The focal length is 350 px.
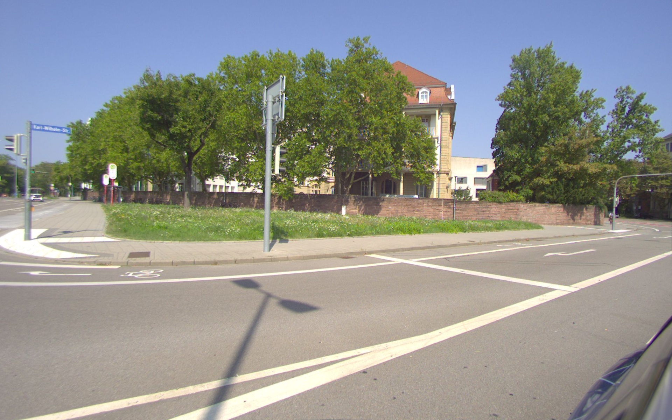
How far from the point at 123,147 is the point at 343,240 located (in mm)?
54492

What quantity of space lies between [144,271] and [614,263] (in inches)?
515

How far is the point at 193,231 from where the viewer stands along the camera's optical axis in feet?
43.5

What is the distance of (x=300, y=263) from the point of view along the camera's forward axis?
9.40 m

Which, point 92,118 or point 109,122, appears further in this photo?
point 92,118

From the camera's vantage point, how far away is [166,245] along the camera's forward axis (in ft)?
34.8

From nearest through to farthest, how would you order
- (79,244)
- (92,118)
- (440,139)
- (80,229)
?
(79,244), (80,229), (440,139), (92,118)

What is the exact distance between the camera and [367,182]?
49.6 metres

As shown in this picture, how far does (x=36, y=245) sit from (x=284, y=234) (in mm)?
7577

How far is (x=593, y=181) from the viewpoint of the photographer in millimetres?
38417

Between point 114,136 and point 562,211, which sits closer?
point 562,211

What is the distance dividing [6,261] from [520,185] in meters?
66.6

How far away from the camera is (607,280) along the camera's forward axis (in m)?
7.76

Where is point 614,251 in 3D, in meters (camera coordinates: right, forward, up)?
(11.32, 13.90, -1.76)

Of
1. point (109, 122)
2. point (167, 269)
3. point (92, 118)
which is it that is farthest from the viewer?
point (92, 118)

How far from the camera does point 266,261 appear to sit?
30.7 feet

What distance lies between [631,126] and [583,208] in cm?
927

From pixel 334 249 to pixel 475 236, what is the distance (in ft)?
33.8

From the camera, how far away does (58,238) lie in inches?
431

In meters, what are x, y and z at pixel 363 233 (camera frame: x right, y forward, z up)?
(1.49, 15.98, -1.23)

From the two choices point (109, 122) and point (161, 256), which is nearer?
point (161, 256)

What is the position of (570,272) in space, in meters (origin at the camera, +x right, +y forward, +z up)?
(6.15, 8.95, -1.64)

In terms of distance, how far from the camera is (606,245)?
16.5m
